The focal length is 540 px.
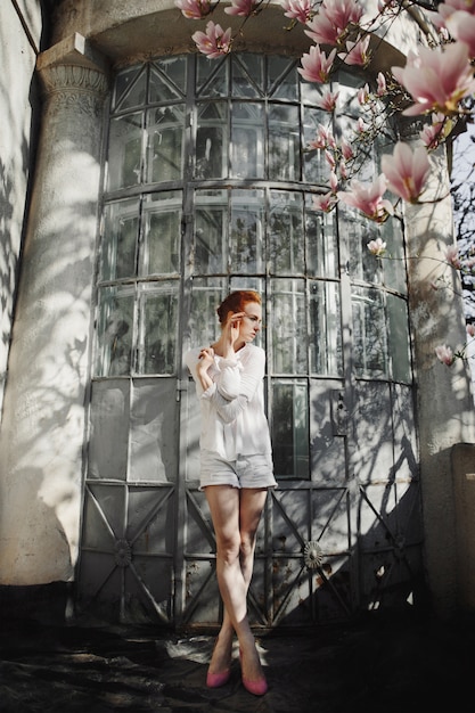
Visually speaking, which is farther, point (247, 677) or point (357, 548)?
point (357, 548)

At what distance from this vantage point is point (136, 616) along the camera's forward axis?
397cm

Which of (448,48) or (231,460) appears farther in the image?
(231,460)

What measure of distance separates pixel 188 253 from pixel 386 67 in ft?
8.90

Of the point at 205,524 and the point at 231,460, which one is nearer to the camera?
the point at 231,460

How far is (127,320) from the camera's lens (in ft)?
14.7

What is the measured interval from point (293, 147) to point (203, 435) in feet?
9.54

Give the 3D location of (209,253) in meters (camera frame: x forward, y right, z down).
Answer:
(4.46, -0.24, -0.86)

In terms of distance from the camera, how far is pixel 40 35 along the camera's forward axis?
16.2 feet

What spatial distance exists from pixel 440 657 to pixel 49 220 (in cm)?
432

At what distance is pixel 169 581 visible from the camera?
3963mm

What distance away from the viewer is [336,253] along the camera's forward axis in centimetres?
462

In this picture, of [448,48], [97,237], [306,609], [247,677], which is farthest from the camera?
[97,237]

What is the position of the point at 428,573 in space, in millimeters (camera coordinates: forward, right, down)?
(4504, 1608, 1823)

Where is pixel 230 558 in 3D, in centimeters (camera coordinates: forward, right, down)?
(287, -4, 108)

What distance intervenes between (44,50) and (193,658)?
521 cm

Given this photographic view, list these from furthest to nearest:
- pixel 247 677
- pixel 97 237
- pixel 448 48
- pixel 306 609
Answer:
pixel 97 237 > pixel 306 609 > pixel 247 677 > pixel 448 48

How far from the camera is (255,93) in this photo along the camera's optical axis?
4.72m

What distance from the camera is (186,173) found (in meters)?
4.58

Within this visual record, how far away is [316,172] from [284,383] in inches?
75.0

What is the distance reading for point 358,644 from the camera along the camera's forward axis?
11.2ft

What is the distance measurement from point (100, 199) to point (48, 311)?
1.15 m

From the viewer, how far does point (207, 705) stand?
9.01 ft
